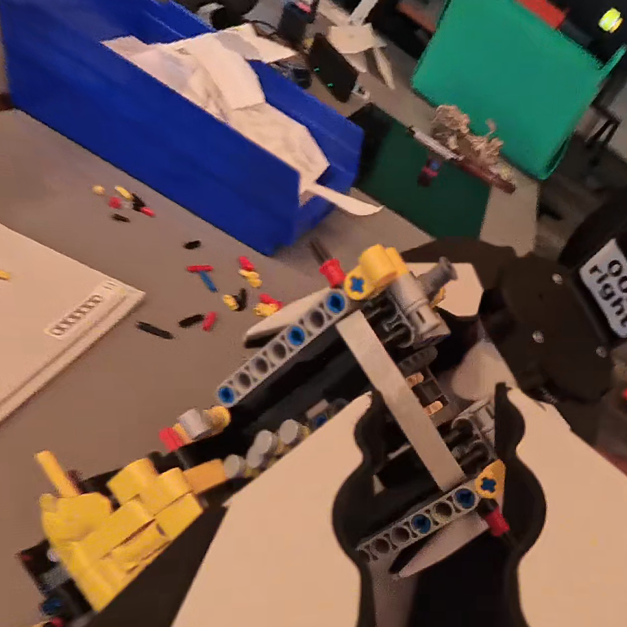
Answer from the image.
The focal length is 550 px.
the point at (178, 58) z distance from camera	637 millimeters
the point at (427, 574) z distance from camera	354 millimeters
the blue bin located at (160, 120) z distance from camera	596 millimeters
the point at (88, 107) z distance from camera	622 millimeters
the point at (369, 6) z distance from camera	1685 millimeters
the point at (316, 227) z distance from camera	728 millimeters
